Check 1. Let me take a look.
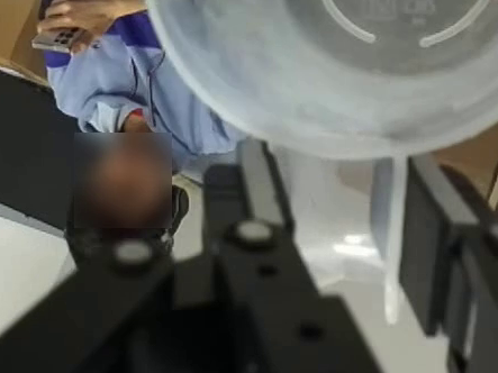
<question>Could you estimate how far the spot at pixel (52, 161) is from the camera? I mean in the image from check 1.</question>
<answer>236.9 cm.</answer>
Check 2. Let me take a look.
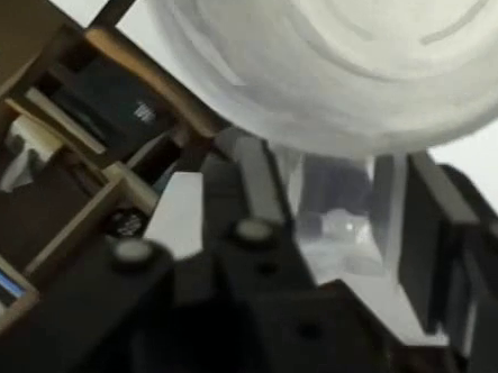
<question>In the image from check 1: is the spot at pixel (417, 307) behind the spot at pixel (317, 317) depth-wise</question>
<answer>Yes.</answer>
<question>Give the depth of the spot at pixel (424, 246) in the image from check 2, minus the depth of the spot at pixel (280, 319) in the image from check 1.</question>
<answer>4.3 cm.</answer>
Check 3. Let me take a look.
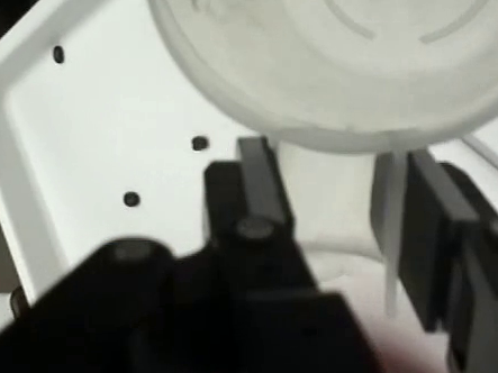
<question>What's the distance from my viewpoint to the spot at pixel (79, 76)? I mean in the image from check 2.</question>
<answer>168.2 cm.</answer>
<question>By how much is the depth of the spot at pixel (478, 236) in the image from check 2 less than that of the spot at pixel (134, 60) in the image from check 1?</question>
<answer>162.2 cm.</answer>
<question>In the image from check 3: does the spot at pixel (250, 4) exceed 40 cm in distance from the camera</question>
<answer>No.</answer>
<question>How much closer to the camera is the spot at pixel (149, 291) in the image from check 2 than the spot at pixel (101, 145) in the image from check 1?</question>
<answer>163.0 cm.</answer>
